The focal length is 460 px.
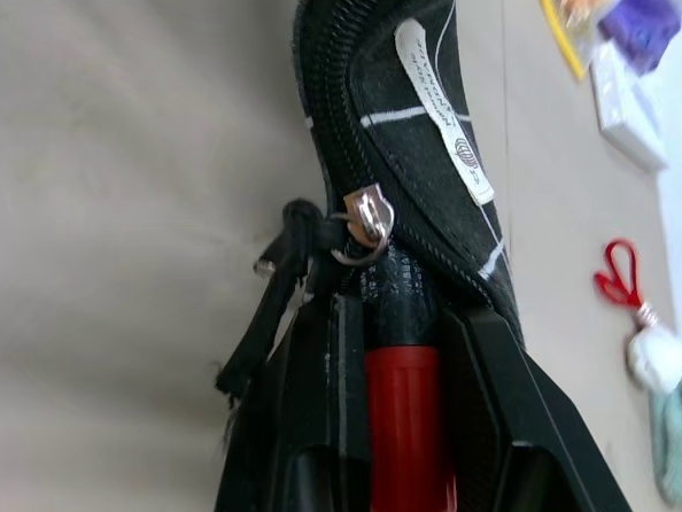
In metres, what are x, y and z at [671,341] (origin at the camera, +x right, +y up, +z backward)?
(0.291, -0.076, -0.396)

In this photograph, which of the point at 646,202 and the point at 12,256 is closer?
the point at 12,256

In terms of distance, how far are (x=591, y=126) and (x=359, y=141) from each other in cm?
46.9

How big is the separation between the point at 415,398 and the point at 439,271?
0.024 metres

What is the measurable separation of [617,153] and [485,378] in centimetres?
54.6

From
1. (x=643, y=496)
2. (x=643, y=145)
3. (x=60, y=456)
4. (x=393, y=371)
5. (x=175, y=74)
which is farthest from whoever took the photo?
(x=643, y=145)

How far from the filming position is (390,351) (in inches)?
2.99

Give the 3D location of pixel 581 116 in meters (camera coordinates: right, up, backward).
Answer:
(0.238, 0.138, -0.447)

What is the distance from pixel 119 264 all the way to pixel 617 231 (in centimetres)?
46.4

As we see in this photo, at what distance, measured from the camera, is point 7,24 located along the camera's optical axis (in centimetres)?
12.9

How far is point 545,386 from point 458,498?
2.3 centimetres

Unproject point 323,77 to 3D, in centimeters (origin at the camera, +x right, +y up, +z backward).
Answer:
(-0.3, 3.3, -8.4)

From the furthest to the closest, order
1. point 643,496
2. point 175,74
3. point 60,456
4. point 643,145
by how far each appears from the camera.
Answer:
1. point 643,145
2. point 643,496
3. point 175,74
4. point 60,456

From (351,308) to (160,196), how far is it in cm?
9.7

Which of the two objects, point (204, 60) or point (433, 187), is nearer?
point (433, 187)

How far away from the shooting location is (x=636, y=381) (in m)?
0.411

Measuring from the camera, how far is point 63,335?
4.85 inches

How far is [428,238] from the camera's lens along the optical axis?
0.085m

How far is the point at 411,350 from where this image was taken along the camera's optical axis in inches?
3.00

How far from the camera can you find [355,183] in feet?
0.280

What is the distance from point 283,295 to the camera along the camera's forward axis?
92 millimetres

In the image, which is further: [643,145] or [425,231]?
[643,145]

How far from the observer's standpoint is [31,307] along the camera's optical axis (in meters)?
0.120
